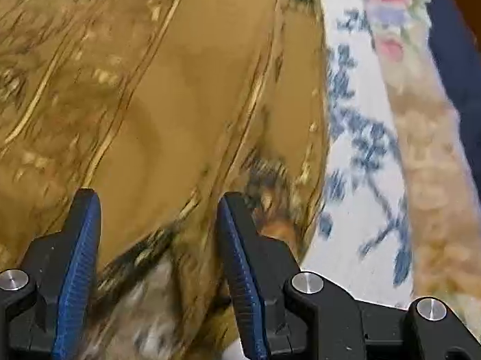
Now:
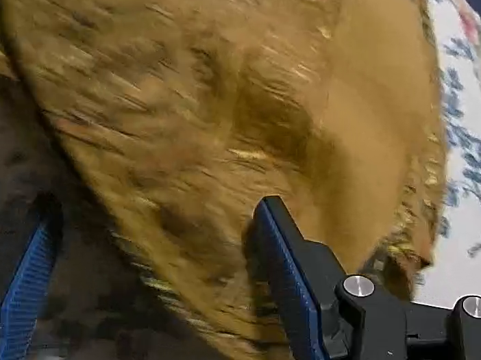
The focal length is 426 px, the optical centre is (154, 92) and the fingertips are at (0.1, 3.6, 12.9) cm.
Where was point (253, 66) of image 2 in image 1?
[60, 68]
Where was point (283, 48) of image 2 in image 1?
[97, 43]
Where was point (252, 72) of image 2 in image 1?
[57, 74]
